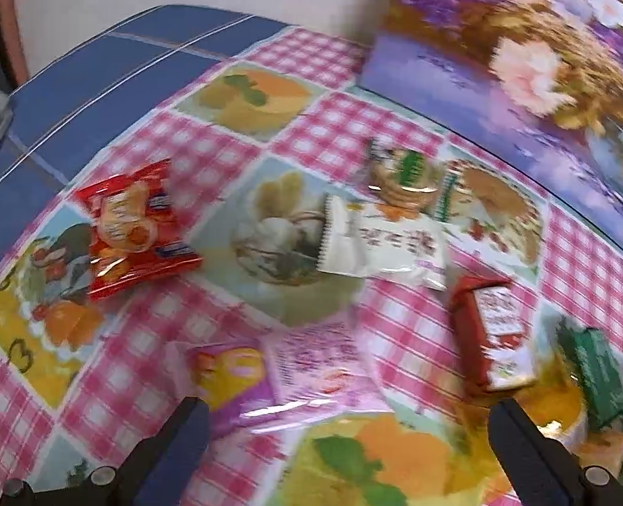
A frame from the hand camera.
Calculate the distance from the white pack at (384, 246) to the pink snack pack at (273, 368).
about 10.7 cm
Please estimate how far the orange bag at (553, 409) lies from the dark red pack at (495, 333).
about 5.9 cm
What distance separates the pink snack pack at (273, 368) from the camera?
about 15.5 cm
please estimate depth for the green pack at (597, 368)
about 18.1 cm
